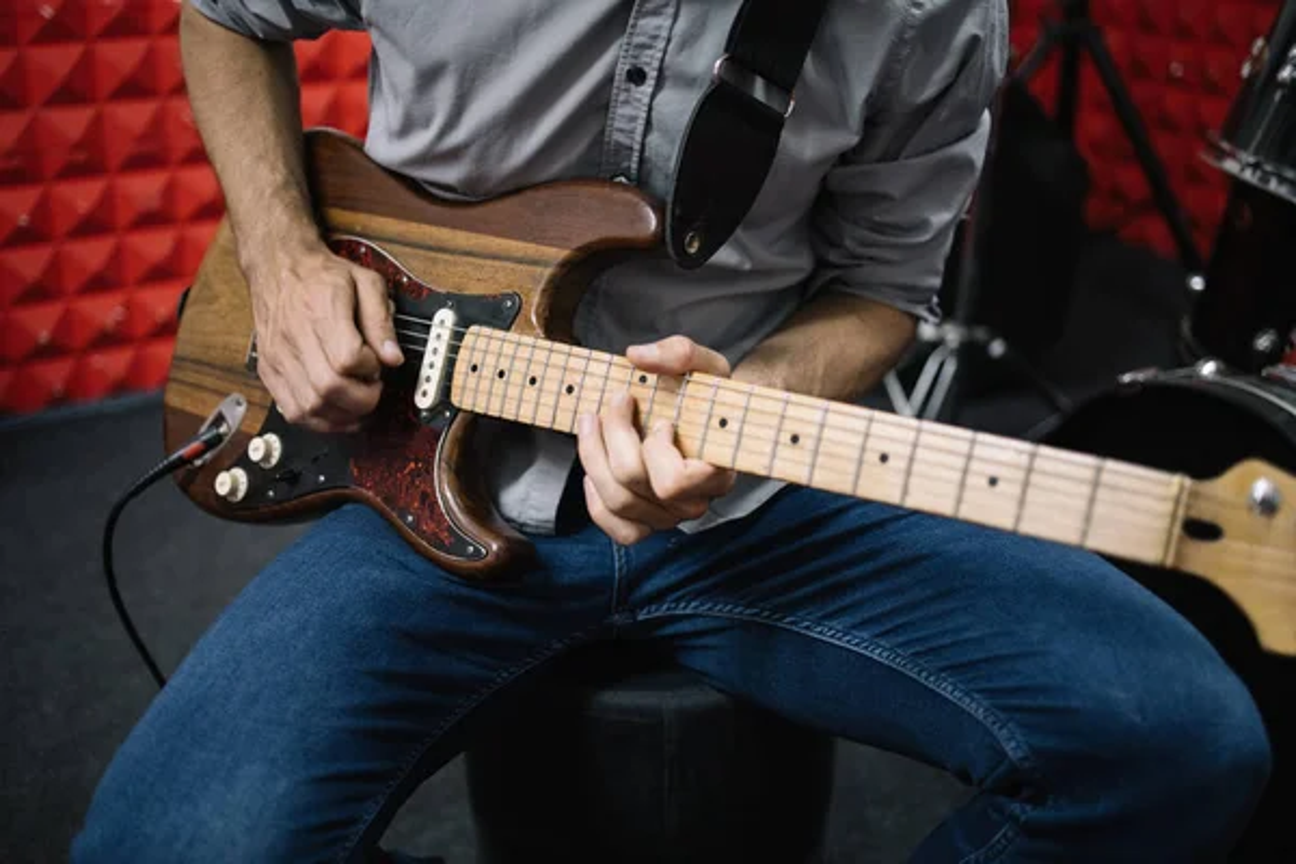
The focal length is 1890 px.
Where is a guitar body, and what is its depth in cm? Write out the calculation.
Pixel: (424, 281)
Edges: (204, 506), (601, 182)
Apparent span = √((601 - 204)² + (506 - 182)²) = 512 px
Actual span ≈ 32.0 cm
Depth = focal length · actual span / apparent span = 1890 · 32.0 / 512 = 118.1 cm
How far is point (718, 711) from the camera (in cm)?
121.3
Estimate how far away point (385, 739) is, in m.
1.105
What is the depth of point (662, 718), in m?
1.203
